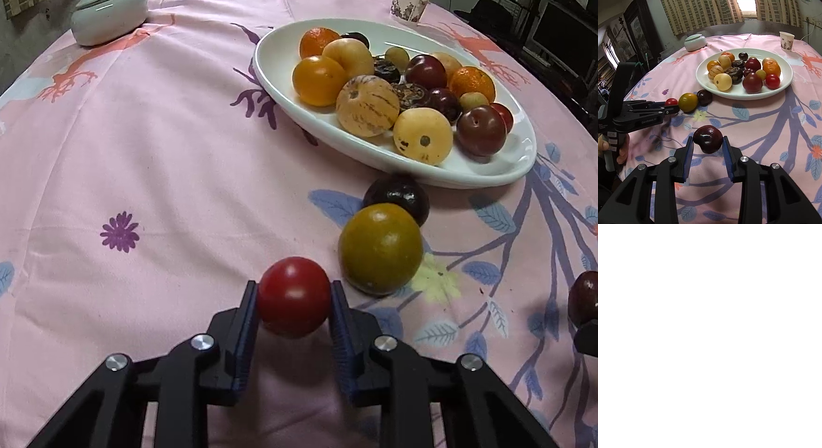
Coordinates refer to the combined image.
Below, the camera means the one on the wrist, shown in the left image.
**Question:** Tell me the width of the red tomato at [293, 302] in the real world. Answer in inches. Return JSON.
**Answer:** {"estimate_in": 1.1}

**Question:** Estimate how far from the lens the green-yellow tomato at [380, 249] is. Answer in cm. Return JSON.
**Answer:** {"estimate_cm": 11.2}

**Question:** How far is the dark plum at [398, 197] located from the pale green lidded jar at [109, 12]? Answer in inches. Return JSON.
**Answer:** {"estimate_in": 18.3}

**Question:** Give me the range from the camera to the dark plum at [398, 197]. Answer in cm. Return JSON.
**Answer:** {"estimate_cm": 13.9}

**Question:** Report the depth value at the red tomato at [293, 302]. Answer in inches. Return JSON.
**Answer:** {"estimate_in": 4.0}

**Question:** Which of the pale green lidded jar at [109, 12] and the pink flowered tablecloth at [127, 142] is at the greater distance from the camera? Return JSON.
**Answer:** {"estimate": "pale green lidded jar"}

